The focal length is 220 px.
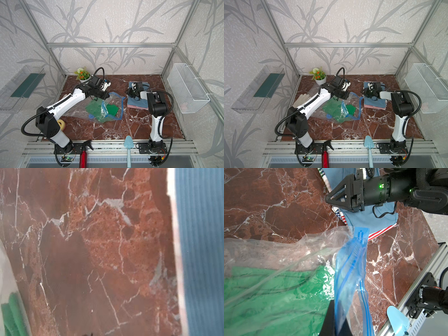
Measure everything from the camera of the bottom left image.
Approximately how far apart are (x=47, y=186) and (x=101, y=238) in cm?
10.0

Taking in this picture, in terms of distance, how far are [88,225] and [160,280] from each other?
7.3cm

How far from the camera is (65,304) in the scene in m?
0.21

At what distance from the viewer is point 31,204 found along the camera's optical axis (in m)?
0.26

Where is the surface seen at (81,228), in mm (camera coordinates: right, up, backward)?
(-24, 18, -175)

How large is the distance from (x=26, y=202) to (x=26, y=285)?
0.10 metres

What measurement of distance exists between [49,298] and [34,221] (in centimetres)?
8.2

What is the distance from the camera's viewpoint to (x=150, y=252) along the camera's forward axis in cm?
11.9

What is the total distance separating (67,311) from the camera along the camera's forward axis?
0.21m

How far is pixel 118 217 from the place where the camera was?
0.14 metres

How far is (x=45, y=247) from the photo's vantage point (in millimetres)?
236

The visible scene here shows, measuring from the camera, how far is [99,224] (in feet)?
0.51

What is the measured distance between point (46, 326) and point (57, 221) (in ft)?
0.36

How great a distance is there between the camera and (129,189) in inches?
4.96

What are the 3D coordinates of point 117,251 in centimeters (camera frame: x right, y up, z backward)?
(0.4, 0.1, -14.1)

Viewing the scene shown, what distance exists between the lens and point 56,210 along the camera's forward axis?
0.679ft

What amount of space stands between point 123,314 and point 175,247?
0.06 metres

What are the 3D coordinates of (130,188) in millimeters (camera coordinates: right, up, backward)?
(11, 35, -125)
